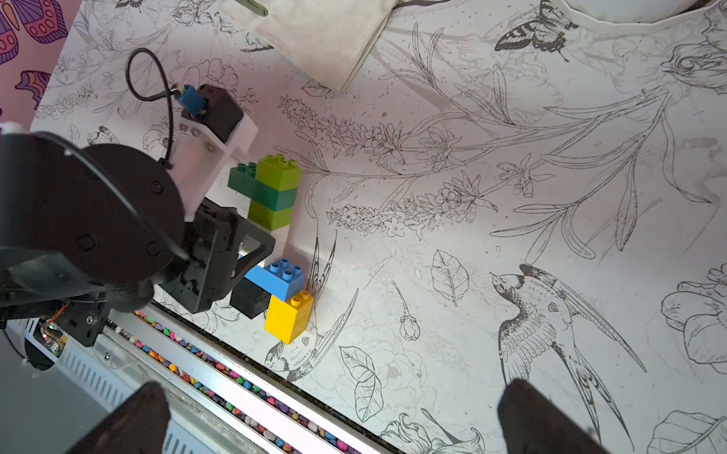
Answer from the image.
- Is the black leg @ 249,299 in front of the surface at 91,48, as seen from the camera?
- yes
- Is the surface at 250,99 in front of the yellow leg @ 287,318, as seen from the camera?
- no
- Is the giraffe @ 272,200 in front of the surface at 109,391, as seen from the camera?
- yes
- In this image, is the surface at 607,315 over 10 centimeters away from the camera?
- yes
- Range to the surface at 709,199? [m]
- About 0.303 meters.
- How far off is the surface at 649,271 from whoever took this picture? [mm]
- It's 307 millimeters away.
